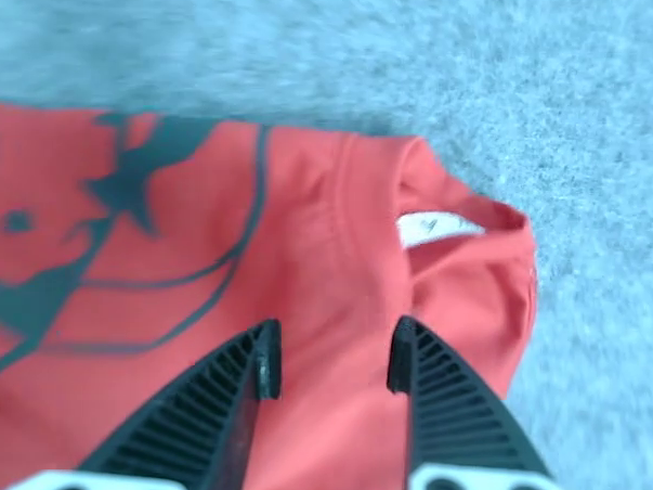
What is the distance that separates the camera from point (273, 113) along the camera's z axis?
0.588 feet

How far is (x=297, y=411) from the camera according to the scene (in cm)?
14.2

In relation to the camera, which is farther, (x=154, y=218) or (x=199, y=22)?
(x=199, y=22)

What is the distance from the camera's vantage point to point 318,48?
0.596 ft

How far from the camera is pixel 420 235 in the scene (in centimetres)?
15.4

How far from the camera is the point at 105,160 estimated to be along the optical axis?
0.16 m

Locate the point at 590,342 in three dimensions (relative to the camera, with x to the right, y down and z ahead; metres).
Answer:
(0.093, 0.034, 0.173)

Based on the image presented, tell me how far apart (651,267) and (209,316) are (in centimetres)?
15.4

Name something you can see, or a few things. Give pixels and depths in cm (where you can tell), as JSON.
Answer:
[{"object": "red shirt", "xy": [313, 233]}, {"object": "collar label", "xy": [433, 228], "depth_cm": 15.5}]

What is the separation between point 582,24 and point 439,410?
0.16m

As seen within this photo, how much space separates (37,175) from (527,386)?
18.5 cm

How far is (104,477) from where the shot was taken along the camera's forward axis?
0.241 feet

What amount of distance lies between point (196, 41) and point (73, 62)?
1.82 inches

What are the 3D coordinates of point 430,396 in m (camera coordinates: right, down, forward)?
(0.020, 0.029, 0.096)

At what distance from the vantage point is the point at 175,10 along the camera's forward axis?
18.3 cm

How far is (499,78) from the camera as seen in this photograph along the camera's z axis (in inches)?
7.12

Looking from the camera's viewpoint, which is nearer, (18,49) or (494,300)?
(494,300)
